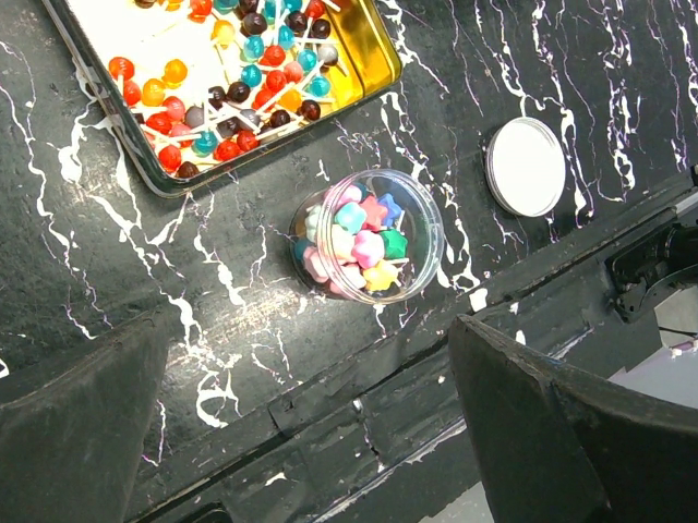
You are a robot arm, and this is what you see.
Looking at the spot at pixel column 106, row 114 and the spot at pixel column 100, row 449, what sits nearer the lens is the spot at pixel column 100, row 449.
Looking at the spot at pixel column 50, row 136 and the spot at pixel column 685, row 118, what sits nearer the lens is the spot at pixel column 50, row 136.
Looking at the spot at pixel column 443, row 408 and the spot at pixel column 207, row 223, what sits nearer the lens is the spot at pixel column 207, row 223.
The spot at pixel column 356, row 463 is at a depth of 34.7 centimetres.
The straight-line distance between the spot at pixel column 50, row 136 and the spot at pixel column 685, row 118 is 62.1 centimetres.
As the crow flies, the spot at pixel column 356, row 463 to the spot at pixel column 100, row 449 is 27.7 centimetres.
